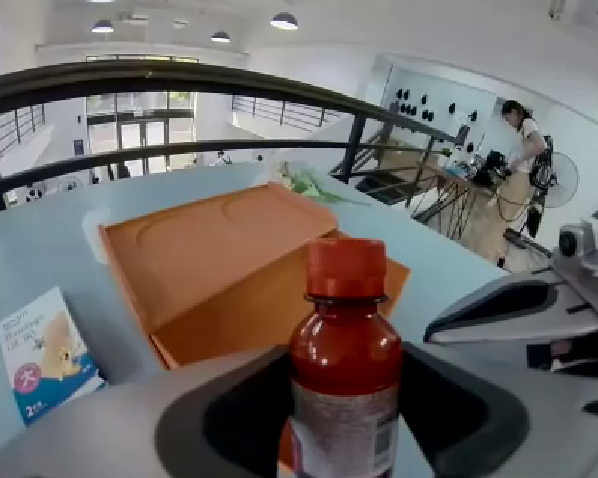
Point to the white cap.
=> Not in view.
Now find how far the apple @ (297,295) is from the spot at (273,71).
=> Not found.
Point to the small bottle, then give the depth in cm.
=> (344,382), 6.5 cm
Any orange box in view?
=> Yes.
